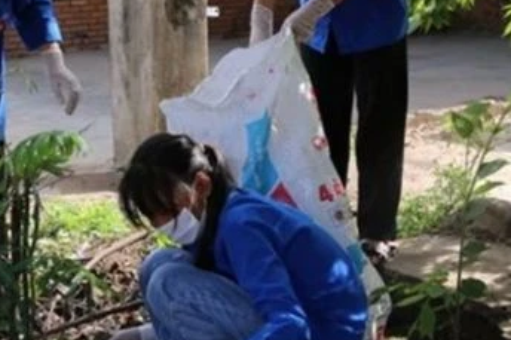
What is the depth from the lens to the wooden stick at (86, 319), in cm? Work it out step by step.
Edge pixels: (42, 334), (142, 302)
True span across the view: about 28.9 cm
Apparent span = sqrt((142 - 42)^2 + (334 - 302)^2) = 105 px
Focal length: about 1170 px
Depth = focal length * true span / apparent span = 1170 * 28.9 / 105 = 322.0 cm
